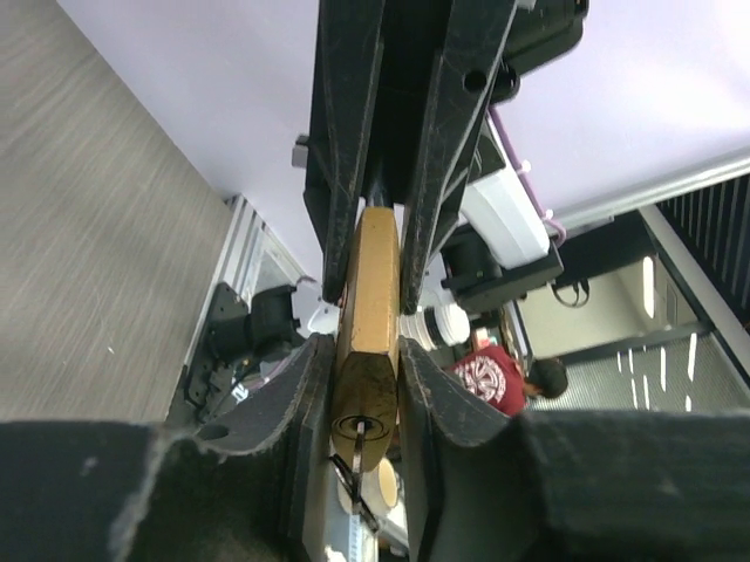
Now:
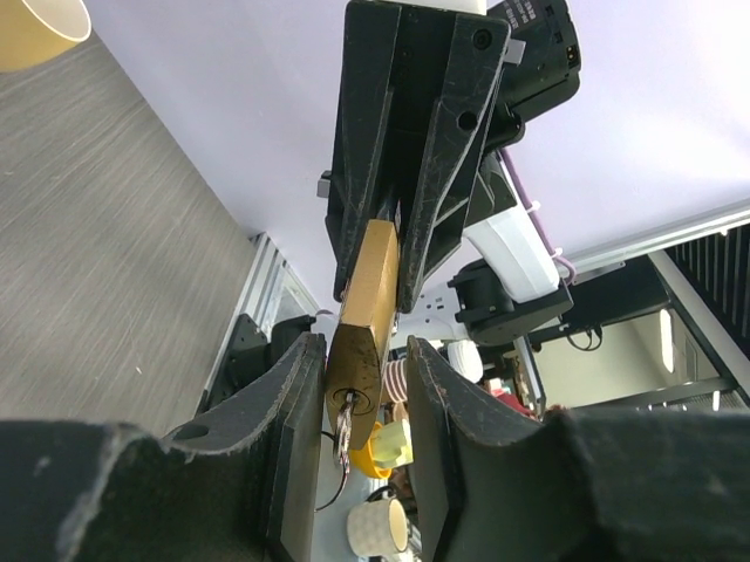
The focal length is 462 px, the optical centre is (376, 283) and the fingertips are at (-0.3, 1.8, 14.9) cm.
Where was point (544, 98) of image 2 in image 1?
[543, 49]
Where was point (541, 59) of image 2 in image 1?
[545, 2]
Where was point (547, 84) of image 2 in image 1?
[549, 33]
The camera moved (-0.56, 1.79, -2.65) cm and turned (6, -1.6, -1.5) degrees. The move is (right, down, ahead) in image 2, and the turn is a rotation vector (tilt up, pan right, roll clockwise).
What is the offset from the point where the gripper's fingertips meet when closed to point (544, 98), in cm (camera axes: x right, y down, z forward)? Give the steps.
Match in image 1: (543, 49)
Lens distortion: small, but there's too little parallax to triangulate reliably
Depth by eye ≈ 28.1 cm
Right of the camera ≈ 10.3 cm
Down from the camera ≈ -11.4 cm
From the fingertips = (right, down, depth) - fingertips = (10.3, -11.4, 28.1) - (-0.3, 1.8, 14.9) = (10.6, -13.2, 13.2) cm
Between the fingers? no
